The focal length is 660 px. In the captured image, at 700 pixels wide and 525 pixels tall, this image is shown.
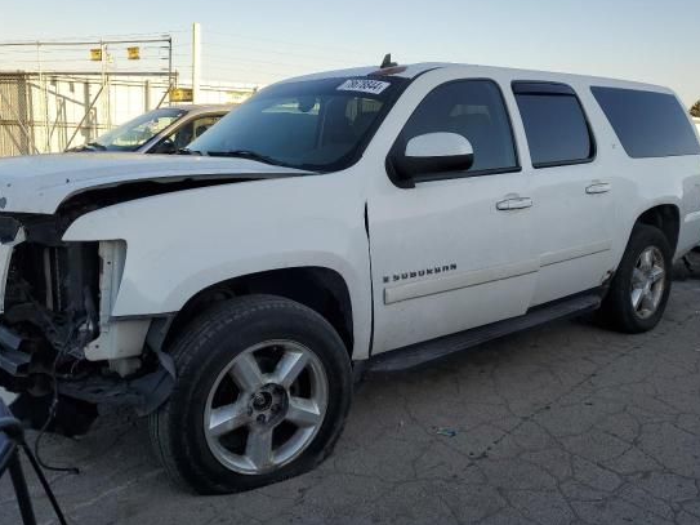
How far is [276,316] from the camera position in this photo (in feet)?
9.27

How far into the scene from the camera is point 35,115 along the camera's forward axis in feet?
56.5

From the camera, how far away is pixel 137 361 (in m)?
2.75

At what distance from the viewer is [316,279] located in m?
3.16

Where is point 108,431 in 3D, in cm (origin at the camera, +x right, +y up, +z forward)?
(-129, -90, 354)

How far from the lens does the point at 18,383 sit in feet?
8.92

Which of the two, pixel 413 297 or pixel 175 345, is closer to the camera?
pixel 175 345

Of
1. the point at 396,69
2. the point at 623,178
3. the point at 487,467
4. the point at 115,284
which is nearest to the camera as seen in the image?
the point at 115,284

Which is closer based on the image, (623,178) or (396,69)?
(396,69)

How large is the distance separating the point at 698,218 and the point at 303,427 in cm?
434

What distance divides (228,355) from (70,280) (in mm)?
701

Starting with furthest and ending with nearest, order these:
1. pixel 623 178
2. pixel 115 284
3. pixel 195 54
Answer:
1. pixel 195 54
2. pixel 623 178
3. pixel 115 284

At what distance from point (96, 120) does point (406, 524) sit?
16505 millimetres

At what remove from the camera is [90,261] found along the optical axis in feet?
8.56

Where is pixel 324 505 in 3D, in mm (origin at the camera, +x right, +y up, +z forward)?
(-111, -1044, 2861)

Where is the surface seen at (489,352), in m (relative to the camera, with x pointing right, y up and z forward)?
(1.01, -0.65, 4.79)

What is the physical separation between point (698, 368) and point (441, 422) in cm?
210

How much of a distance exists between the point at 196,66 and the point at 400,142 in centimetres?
1233

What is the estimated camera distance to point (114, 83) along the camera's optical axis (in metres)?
16.6

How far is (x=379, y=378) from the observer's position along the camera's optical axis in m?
4.31

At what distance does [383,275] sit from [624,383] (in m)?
2.02

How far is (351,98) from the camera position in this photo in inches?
145

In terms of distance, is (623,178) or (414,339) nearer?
(414,339)
